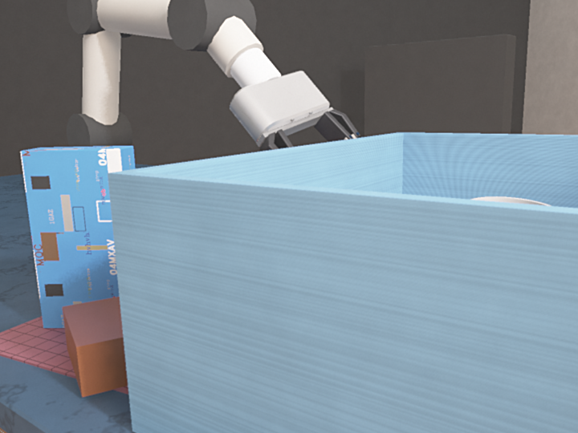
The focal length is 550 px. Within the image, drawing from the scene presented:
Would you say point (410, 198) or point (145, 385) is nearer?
point (410, 198)

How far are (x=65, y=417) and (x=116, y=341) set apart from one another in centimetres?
6.0

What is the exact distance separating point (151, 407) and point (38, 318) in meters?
0.273

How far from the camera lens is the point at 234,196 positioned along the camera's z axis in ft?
0.895

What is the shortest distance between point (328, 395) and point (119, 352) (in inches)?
8.38

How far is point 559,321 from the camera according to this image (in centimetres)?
19.3

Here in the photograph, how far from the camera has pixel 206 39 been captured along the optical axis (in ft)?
2.215

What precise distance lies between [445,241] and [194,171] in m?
0.205

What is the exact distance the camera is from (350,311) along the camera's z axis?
244 millimetres

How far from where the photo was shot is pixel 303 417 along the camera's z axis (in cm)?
27.2

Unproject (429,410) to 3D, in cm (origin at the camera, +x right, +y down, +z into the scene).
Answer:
(5.9, 8.1, 23.0)

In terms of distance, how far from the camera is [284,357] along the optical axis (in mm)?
272

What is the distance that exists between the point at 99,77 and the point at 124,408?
678mm

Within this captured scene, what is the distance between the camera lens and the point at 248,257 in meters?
0.275

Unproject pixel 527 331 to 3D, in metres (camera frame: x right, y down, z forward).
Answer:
(0.087, 0.042, 0.200)

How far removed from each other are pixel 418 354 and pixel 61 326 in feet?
1.355

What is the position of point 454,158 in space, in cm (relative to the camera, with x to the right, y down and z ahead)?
(18.0, -6.3, 60.0)

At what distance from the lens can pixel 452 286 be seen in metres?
0.214

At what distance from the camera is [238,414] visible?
0.300 m
